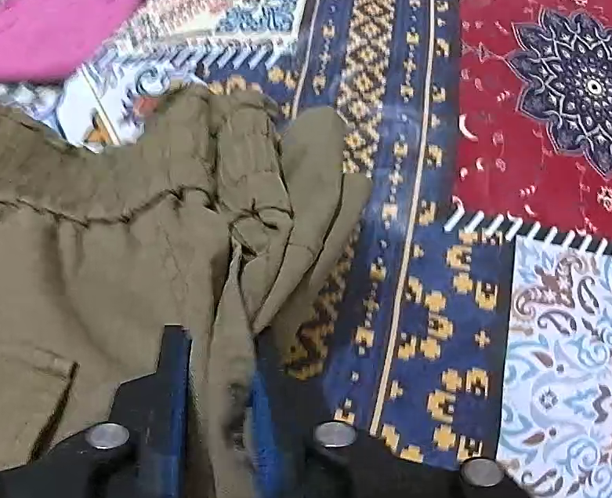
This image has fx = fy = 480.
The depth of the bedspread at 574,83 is 25.1 cm.
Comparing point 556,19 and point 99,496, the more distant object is point 556,19.
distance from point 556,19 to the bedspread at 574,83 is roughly 5.1 cm
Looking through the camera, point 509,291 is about 20.5 cm away.
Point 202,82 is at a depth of 28.0 cm.
